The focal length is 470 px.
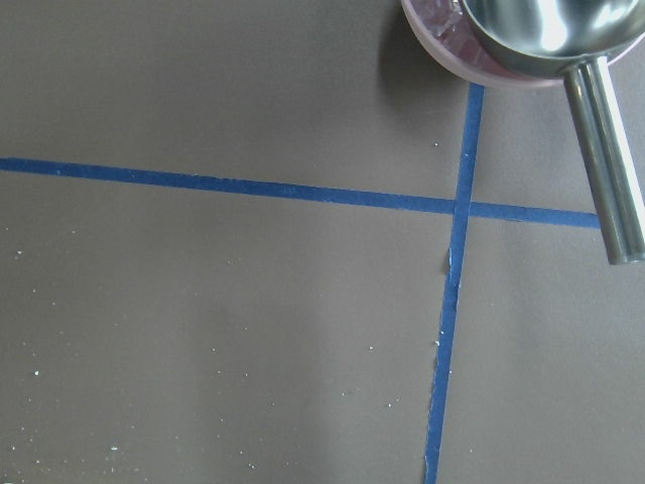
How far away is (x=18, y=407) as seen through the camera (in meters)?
0.35

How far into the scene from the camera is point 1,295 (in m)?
0.34

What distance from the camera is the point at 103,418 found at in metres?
0.34

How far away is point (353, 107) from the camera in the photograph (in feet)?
1.05

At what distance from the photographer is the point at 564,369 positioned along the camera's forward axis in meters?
0.32

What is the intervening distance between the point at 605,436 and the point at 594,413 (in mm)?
18

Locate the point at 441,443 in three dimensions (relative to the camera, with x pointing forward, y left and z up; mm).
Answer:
(329, -83, -143)

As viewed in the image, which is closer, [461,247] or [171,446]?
[461,247]

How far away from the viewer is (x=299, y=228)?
0.33 meters

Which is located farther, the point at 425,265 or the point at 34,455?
the point at 34,455

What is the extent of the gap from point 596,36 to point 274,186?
204 mm

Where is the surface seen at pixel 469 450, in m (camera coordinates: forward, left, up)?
(0.328, -0.102, -0.148)

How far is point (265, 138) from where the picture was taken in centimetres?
32.5

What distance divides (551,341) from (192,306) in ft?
0.83

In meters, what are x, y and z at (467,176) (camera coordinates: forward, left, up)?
(0.317, -0.098, 0.043)

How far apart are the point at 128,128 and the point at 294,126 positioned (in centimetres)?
11.9

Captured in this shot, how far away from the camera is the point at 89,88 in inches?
13.02

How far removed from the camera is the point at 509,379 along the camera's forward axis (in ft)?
1.06

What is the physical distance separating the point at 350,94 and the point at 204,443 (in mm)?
271

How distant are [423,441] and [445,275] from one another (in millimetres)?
119

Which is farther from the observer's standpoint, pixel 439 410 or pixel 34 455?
pixel 34 455
